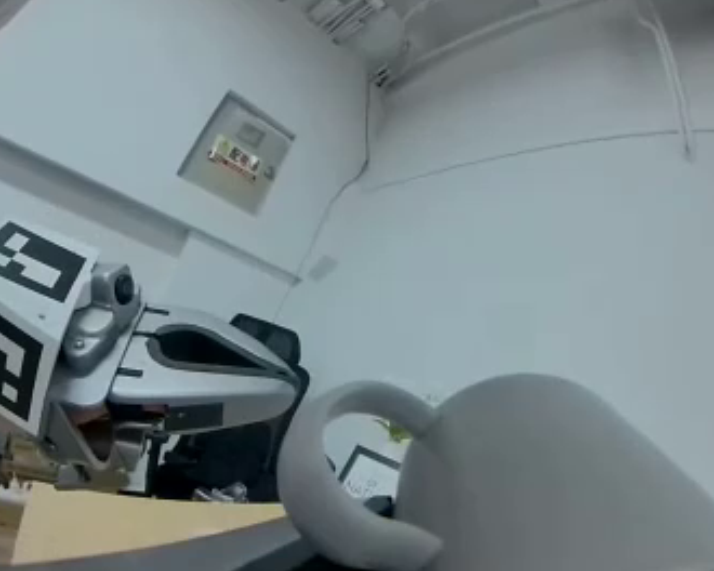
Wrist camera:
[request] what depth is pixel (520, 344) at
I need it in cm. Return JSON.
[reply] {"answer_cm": 89.1}
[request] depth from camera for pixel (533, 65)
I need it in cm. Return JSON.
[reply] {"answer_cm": 136.1}
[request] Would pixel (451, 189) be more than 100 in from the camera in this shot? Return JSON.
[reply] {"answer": false}
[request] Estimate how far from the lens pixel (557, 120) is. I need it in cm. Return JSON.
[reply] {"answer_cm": 113.4}
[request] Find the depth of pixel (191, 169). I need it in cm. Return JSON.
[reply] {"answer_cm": 156.6}
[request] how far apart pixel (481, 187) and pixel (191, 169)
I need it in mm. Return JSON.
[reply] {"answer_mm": 1359}
